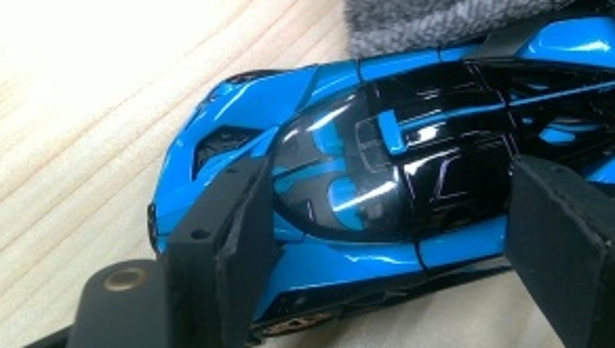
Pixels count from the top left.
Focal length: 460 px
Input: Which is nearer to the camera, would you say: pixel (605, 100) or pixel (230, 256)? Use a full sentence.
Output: In this photo, of pixel (605, 100) and pixel (230, 256), the one closer to the camera is pixel (230, 256).
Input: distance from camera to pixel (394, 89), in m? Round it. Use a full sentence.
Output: Seen from the camera, pixel (394, 89) lies at a depth of 0.10 m.
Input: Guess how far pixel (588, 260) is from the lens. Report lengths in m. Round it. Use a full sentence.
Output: The distance from the camera to pixel (588, 260) comes out to 0.06 m.
